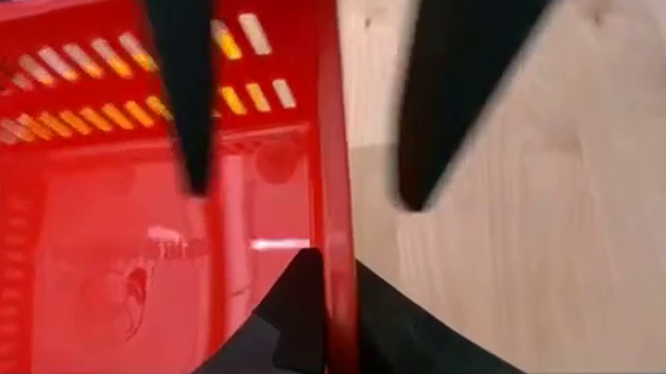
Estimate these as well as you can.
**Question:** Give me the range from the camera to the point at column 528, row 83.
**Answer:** 0.287 m

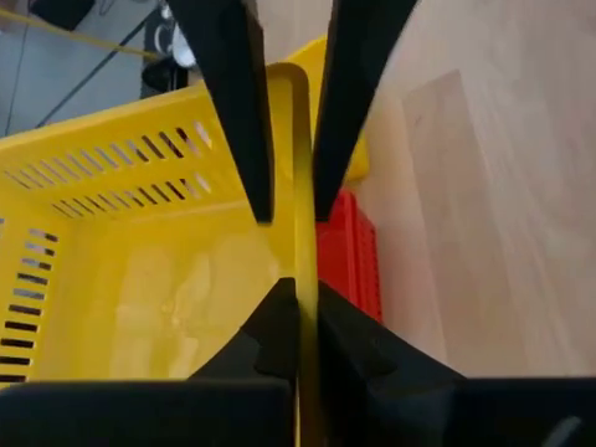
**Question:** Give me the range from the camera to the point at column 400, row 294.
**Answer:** 0.310 m

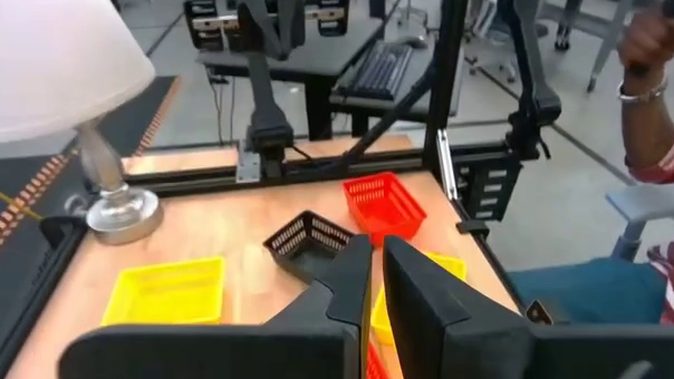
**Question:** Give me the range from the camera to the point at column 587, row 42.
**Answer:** 4.405 m

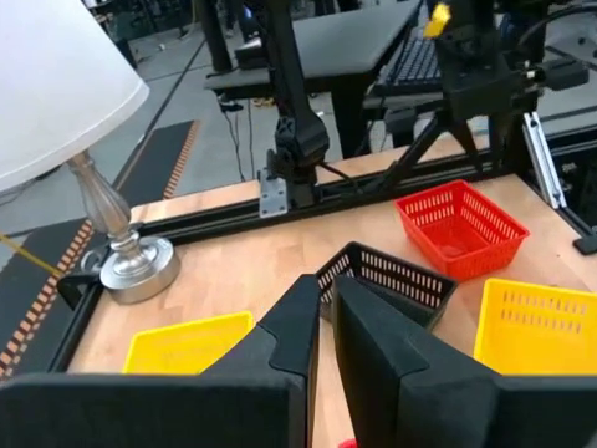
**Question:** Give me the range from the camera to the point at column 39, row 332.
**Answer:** 1.889 m

